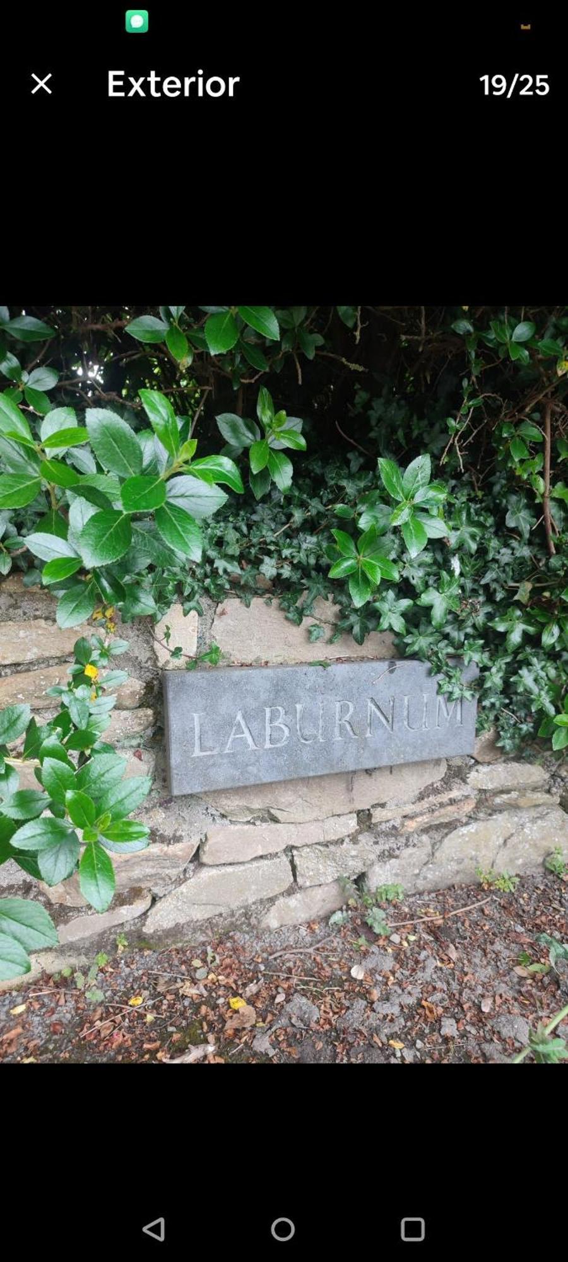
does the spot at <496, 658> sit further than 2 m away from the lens no
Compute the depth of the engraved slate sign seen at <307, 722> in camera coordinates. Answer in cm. 115.3 cm
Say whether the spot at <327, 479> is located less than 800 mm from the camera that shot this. no
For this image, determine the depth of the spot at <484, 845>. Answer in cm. 134.8 cm
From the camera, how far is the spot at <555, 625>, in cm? 121.7 cm
